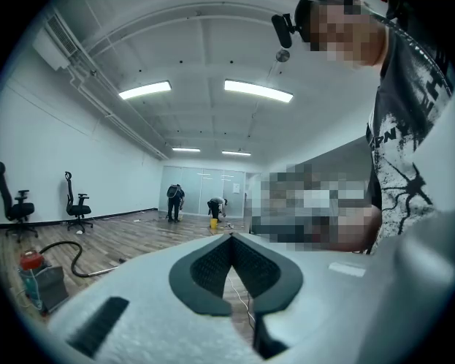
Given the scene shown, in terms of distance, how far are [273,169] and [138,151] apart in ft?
17.975

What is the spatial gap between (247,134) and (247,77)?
8.134ft

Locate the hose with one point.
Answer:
(80,248)

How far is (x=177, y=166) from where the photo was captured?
16.986 ft

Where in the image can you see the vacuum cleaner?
[38, 277]

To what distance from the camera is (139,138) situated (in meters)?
2.937

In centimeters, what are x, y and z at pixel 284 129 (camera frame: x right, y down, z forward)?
(206.7, -194.0, 357.6)

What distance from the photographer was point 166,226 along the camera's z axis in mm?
2789

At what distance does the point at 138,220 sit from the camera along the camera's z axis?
109.70 inches

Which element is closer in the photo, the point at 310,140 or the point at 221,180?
the point at 310,140

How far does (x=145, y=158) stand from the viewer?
398.9 cm

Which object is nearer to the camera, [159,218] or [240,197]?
[159,218]

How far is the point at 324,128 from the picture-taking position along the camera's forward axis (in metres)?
1.837

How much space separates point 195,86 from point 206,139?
233.7 cm

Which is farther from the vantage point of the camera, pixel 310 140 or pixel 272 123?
pixel 272 123

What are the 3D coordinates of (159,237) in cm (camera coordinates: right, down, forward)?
(-147.0, 121.9, 208.1)

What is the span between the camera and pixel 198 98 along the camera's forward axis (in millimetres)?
2660

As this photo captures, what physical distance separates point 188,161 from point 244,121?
10.604ft

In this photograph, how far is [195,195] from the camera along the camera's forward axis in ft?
16.639
